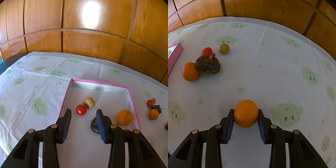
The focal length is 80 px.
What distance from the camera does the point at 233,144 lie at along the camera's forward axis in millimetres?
97

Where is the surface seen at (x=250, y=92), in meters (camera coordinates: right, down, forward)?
(-0.002, 0.014, 0.134)

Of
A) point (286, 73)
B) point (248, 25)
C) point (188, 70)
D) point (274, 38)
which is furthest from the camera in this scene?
point (248, 25)

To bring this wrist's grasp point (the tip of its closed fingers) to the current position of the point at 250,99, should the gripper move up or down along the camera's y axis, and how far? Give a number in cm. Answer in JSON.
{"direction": "up", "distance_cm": 2.1}

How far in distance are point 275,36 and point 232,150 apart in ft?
0.96

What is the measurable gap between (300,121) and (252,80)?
0.398 ft

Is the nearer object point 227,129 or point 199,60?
point 227,129

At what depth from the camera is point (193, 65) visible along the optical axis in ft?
0.38

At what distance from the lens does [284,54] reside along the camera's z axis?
17.5 cm

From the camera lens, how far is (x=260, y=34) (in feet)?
0.66

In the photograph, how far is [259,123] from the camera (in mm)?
95

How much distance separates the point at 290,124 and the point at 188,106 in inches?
7.66

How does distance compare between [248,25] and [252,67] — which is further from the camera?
[248,25]

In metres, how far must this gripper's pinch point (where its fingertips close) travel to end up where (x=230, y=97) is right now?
0.04

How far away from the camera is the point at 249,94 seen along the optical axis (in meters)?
0.13

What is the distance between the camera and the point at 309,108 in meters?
0.13

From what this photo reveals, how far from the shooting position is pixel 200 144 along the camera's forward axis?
49 millimetres

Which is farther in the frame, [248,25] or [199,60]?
[248,25]

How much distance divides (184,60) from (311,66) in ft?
1.16

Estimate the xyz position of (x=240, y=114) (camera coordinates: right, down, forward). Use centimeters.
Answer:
(-1.4, 3.9, 9.3)

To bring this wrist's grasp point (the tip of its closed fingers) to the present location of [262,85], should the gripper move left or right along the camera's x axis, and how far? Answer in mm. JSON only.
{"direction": "right", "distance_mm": 28}

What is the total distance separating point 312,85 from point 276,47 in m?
0.13

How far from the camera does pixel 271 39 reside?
0.19 metres

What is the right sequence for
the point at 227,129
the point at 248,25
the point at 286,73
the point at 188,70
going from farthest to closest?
the point at 248,25 > the point at 286,73 > the point at 188,70 > the point at 227,129

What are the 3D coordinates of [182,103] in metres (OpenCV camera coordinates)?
(-0.140, 0.036, 0.112)

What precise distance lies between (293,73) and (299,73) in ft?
0.06

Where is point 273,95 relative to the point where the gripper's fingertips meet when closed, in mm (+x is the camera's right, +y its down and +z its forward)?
(46, -26, 9)
